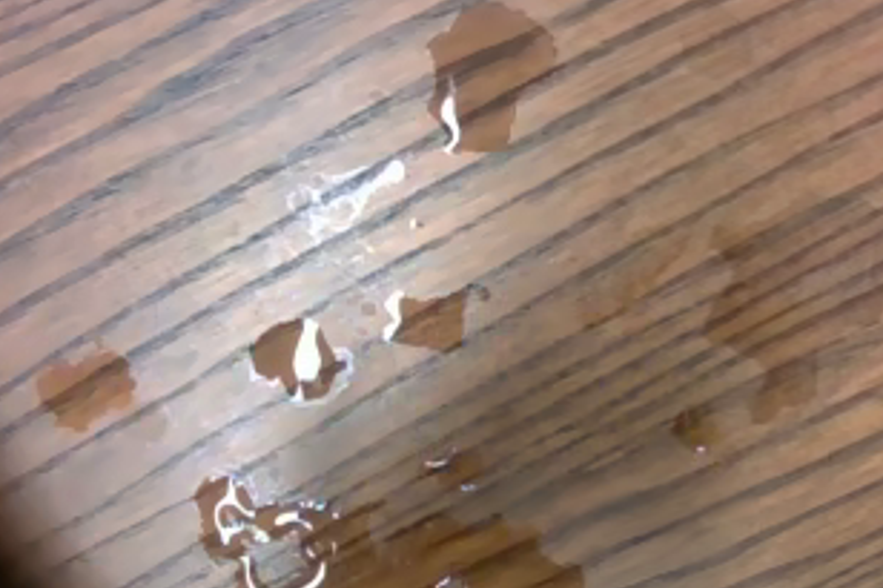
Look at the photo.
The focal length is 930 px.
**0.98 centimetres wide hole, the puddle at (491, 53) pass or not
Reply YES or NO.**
NO

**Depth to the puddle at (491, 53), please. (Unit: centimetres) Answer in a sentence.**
The camera is 18.8 centimetres from the puddle at (491, 53).

